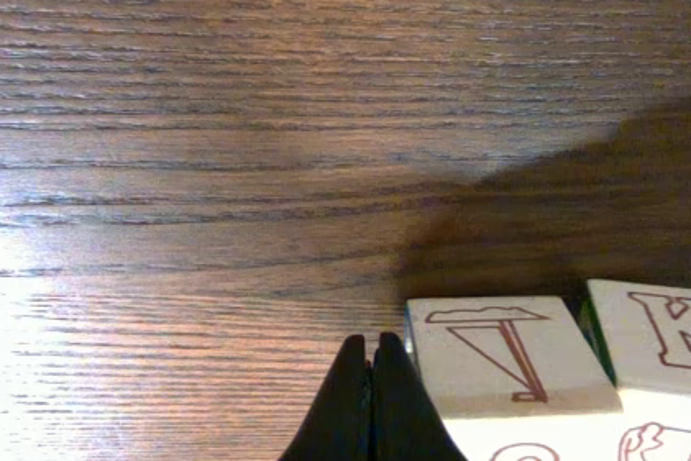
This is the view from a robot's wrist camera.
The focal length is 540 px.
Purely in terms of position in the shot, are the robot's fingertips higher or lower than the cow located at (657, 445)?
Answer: higher
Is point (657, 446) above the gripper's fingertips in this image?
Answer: no
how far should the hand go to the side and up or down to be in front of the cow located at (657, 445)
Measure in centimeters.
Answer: 4.8 cm right, then 0.9 cm down
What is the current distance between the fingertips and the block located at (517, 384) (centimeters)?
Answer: 2.5 cm
